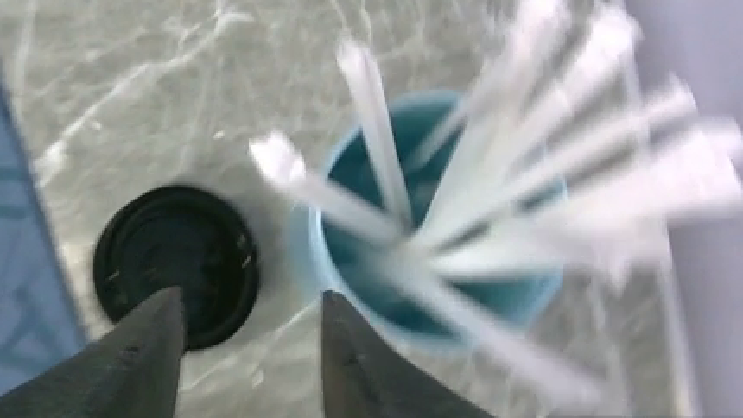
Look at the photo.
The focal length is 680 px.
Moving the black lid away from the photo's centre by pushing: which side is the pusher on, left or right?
right

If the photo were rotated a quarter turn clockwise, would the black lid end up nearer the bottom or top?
top

